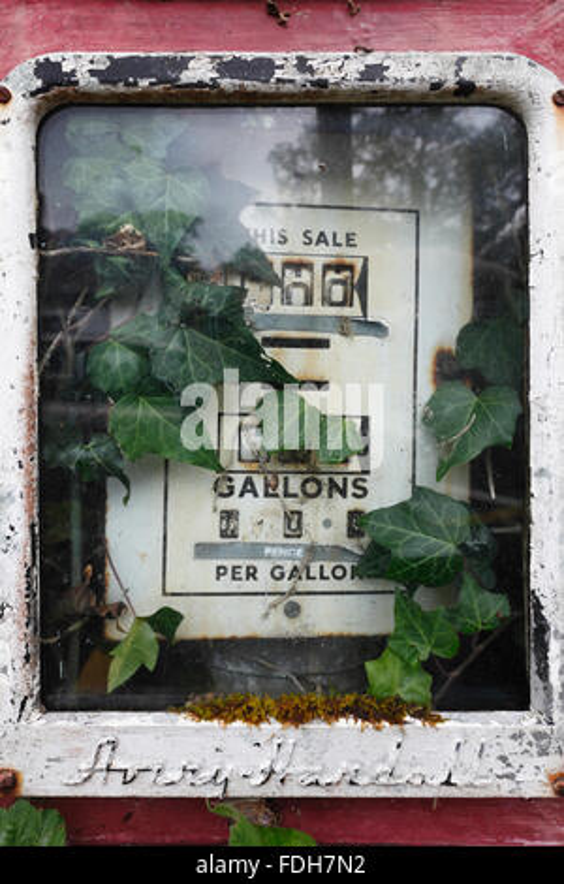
If you measured straight from point x=375, y=348 to point x=213, y=734 with a ruler, what would you get, in inches?
Between point x=375, y=348 and point x=213, y=734, the distance is 10.0 in.
If you measured straight from the yellow moss located at x=305, y=710 to the ivy leaf located at x=211, y=360 with a ruler, what would you get, in inches?
Between the yellow moss located at x=305, y=710 and the ivy leaf located at x=211, y=360, the distance is 8.5 in.
If you measured straight from point x=354, y=142 to the dirty glass located at x=281, y=405 with a ruler, what would you get, in inches?
Between point x=354, y=142 and the dirty glass located at x=281, y=405, the distance is 6.6 in.
Give me the depth of the yellow moss. I need it in inches.
The range from the camera to the yellow moss is 26.8 in.
Find the depth of the ivy leaf located at x=211, y=360. I need it in inches.
From the viewpoint of this photo, the ivy leaf located at x=211, y=360 is 27.1 in away.
Judge whether the dirty glass lies more than 20 in away from the camera. Write 1 for yes and 0 for no.
1
Estimate how far from the lens point x=354, y=142 is. I need it in inches.
Measured from the camera, point x=354, y=142 is 27.7 in away.
Distance of point x=307, y=55 from the lens, in inches?
Point x=307, y=55 lies at roughly 26.1 in from the camera.
